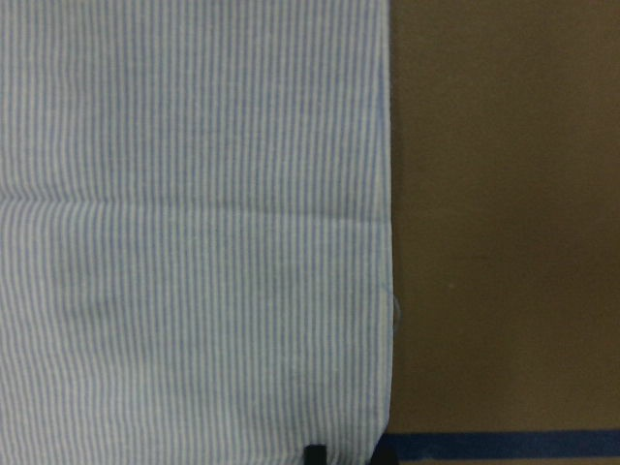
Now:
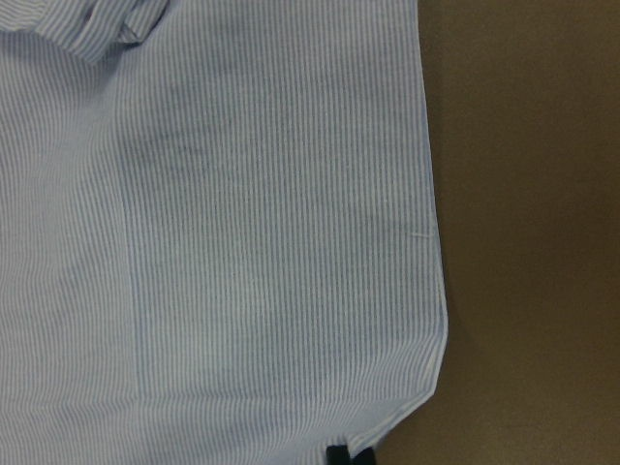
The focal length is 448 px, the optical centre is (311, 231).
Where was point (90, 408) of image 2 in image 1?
out of view
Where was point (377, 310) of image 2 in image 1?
[282, 70]
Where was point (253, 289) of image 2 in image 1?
[81, 17]
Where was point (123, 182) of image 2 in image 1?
out of view
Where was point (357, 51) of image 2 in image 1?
out of view
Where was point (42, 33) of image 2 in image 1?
out of view
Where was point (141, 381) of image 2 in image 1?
out of view
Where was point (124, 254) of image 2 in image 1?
out of view
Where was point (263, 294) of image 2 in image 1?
[98, 28]
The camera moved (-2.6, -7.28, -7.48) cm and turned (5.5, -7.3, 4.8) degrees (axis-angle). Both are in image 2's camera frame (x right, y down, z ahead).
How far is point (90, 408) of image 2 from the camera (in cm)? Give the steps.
Same point in image 1: out of view, so can't triangulate
Depth: about 22.9 cm
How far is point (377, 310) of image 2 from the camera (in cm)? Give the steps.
Same point in image 1: (282, 70)
Lens distortion: small
Without the rotation = (282, 70) rotated by (-5.5, 7.3, -4.8) degrees = (328, 118)
Parallax in y = 118 - 310 = -192 px
Pixels from centre = 118 - 231 = -113 px
Depth = (focal length * move down - pixels from centre * move ahead) / parallax = (448 * (-7.28) - (-113) * (-7.48)) / (-192) = (-3261.44 - 845.24) / (-192) = -4106.68 / (-192) = 21.4 cm
